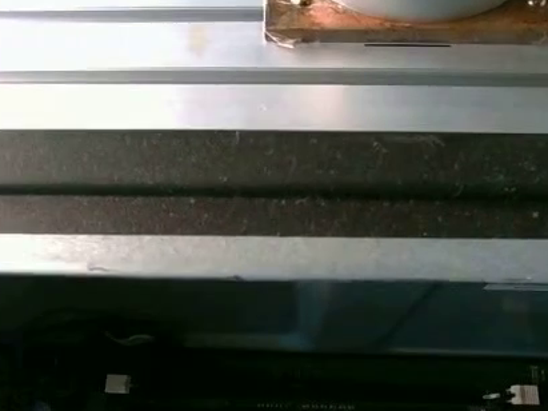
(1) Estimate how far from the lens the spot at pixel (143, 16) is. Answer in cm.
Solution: 29.4cm
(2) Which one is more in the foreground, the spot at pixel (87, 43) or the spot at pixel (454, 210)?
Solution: the spot at pixel (454, 210)
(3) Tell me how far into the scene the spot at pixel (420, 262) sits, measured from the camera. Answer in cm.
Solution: 6.0cm
